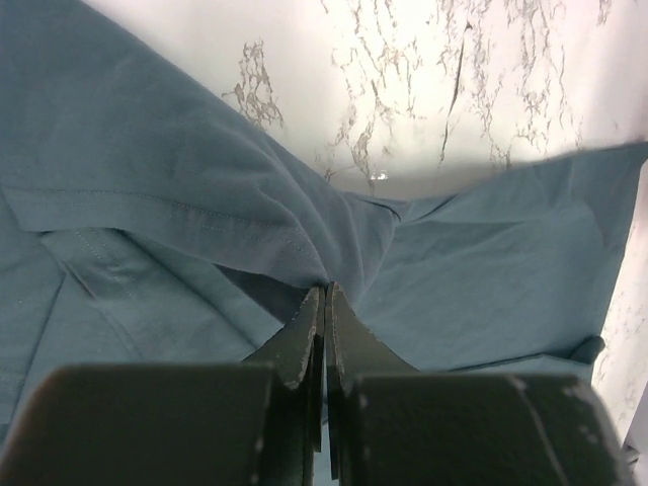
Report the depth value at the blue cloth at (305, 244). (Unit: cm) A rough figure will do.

19 centimeters.

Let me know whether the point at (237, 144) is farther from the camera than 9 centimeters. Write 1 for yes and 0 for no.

1

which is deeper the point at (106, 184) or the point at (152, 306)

The point at (152, 306).

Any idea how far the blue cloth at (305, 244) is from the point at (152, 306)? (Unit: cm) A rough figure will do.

12 centimeters.

